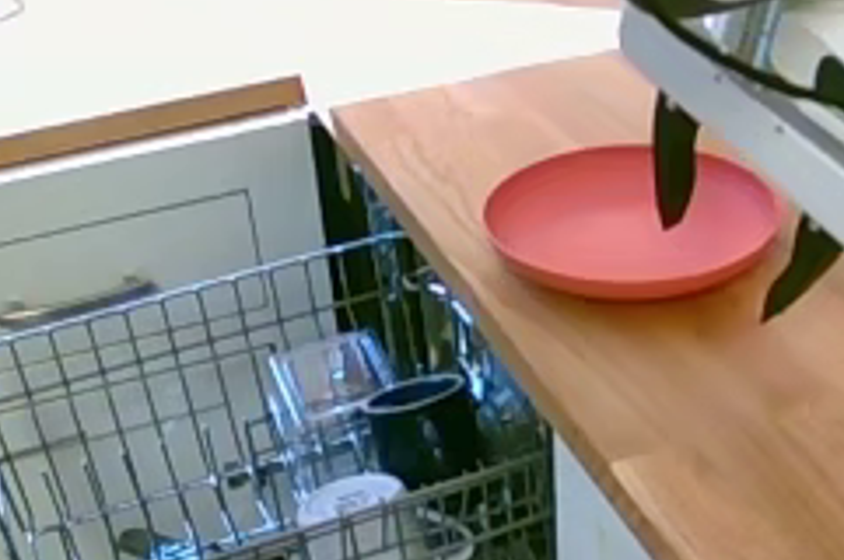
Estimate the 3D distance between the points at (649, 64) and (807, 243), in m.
0.127
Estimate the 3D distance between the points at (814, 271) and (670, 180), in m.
0.100
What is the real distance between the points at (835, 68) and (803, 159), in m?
0.072
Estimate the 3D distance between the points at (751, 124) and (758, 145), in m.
0.011
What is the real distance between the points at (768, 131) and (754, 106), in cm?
1.4
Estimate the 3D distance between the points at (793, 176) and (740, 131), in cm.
3.8
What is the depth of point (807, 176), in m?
0.656
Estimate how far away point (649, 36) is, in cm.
70.9
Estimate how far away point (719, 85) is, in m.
0.680
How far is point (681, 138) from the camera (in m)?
0.737
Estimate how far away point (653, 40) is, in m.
0.708
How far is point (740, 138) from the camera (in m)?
0.684
